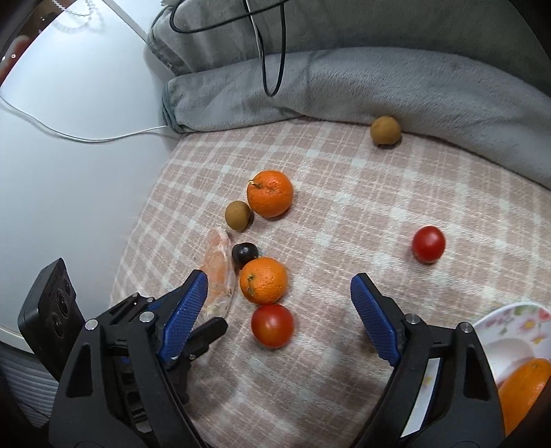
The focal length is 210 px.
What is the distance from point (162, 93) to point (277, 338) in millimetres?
413

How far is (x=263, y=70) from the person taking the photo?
0.205 m

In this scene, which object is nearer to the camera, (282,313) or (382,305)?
(382,305)

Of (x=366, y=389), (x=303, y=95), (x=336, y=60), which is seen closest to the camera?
(x=366, y=389)

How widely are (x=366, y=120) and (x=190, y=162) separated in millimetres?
248

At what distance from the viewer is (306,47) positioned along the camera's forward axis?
180 millimetres

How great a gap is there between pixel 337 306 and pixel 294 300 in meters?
0.034

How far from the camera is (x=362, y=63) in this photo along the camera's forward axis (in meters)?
0.141

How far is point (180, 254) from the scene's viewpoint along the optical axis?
22.6 cm

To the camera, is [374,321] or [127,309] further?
[127,309]

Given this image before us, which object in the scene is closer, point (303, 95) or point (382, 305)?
point (382, 305)

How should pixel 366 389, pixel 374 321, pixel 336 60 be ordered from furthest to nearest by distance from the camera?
pixel 336 60 → pixel 366 389 → pixel 374 321

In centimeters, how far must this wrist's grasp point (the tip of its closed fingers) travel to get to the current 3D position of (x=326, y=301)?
4.7

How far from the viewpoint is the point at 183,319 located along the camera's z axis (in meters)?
0.080

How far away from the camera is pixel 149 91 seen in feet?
0.915

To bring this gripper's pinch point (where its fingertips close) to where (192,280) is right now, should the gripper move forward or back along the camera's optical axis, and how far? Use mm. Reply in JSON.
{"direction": "back", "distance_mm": 30}

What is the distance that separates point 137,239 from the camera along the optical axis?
0.285 m

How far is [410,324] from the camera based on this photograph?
0.212 ft

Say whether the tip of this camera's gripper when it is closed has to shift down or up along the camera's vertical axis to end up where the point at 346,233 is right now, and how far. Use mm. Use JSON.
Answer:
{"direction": "up", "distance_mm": 24}

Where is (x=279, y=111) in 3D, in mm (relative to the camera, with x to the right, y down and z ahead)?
(4, -127, 232)

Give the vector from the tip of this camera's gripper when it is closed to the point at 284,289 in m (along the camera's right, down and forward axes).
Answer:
(0.004, 0.016, 0.019)

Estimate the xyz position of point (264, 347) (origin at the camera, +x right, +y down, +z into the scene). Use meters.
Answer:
(-0.010, 0.104, 0.147)

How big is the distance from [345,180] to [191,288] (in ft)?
0.484

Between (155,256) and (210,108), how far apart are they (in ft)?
0.744

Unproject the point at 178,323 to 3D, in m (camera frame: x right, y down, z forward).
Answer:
(-0.042, 0.045, 0.075)

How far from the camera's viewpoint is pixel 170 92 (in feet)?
0.912

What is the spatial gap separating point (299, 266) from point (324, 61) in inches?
7.45
